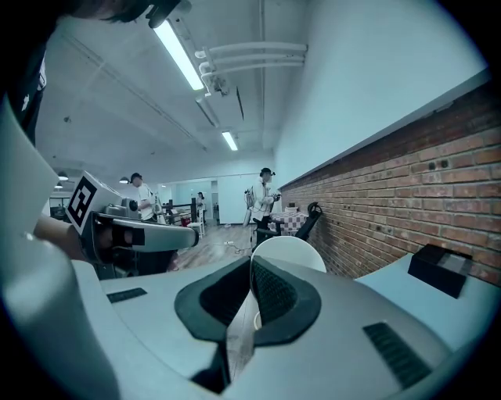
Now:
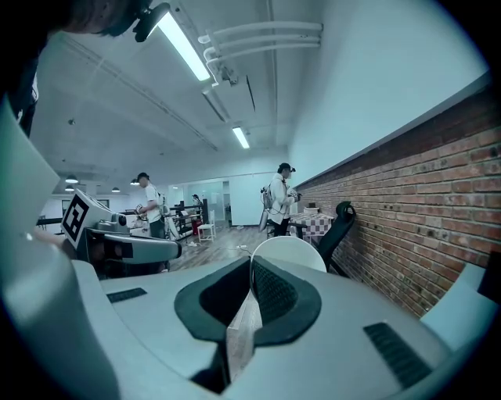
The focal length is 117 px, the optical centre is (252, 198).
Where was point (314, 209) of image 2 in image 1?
[293, 208]
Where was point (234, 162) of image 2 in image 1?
[223, 163]
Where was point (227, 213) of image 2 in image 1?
[215, 212]
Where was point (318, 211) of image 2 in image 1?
[297, 210]
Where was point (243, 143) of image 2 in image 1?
[232, 146]
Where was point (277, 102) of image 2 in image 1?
[264, 110]
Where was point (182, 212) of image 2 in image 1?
[172, 210]
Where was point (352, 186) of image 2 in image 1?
[322, 189]
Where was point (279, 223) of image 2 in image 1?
[260, 219]
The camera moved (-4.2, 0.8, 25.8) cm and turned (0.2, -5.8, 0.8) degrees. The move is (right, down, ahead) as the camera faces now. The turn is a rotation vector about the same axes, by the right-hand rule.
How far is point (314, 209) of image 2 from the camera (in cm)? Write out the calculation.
In image 1: (293, 208)
Lens distortion: small
With the camera's turn undone = (293, 208) rotated by (-0.2, 5.8, -0.8) degrees = (307, 208)
Parallax in x = 307 - 314 = -7 px, too small to triangulate
Depth by eye ≈ 203.9 cm
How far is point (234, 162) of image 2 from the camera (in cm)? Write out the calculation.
In image 1: (223, 163)
Lens distortion: small
With the camera's turn undone = (223, 163) rotated by (-0.2, 5.8, -0.8) degrees = (235, 164)
Parallax in y = 164 - 162 = 2 px, too small to triangulate
Depth by eye ≈ 462.6 cm
